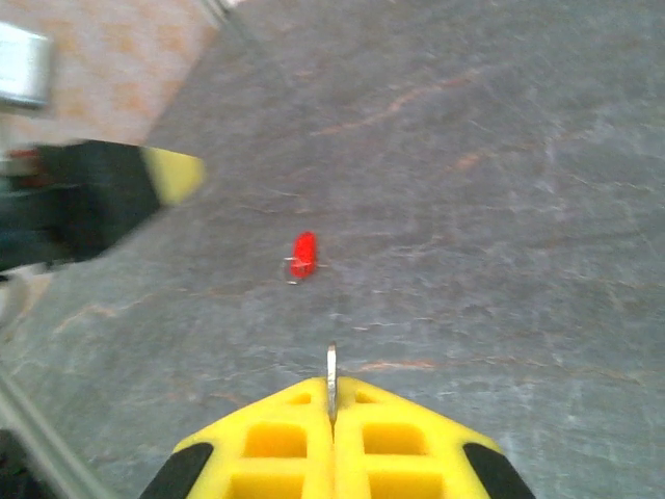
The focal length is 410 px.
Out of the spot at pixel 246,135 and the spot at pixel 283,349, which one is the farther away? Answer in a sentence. Measured from the camera, the farther of the spot at pixel 246,135 and the spot at pixel 283,349 is the spot at pixel 246,135.
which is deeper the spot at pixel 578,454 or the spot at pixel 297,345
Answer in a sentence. As for the spot at pixel 578,454 and the spot at pixel 297,345, the farther away is the spot at pixel 297,345.
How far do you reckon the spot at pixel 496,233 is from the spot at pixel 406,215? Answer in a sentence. The spot at pixel 406,215 lies at a distance from the spot at pixel 496,233 of about 7.4 centimeters.
